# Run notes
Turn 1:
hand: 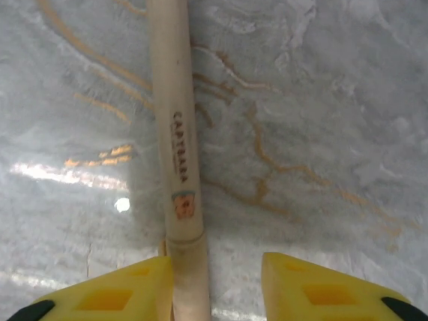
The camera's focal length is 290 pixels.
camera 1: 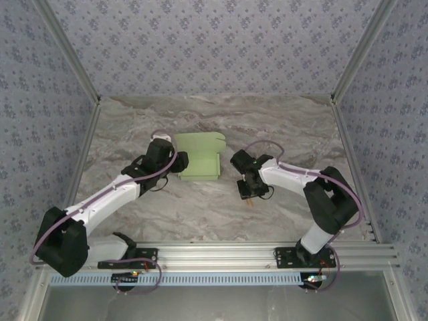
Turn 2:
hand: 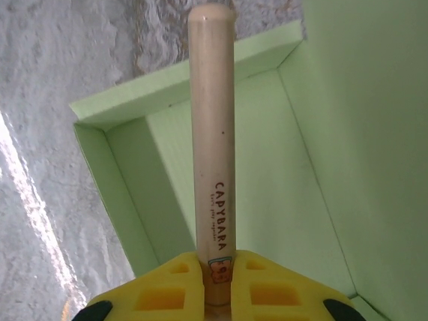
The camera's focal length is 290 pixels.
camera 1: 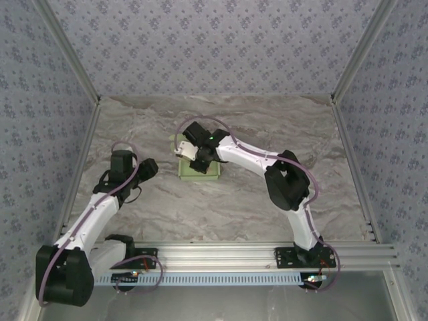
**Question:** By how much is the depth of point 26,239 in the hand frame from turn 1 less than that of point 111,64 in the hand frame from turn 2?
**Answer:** 4.9 centimeters.

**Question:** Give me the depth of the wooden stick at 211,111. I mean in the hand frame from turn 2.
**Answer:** 7.1 centimeters.

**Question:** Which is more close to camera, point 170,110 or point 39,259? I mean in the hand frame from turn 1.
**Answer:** Point 170,110.

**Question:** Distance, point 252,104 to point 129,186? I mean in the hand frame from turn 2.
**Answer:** 8.0 centimeters.

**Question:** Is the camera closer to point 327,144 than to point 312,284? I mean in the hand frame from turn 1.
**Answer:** No.

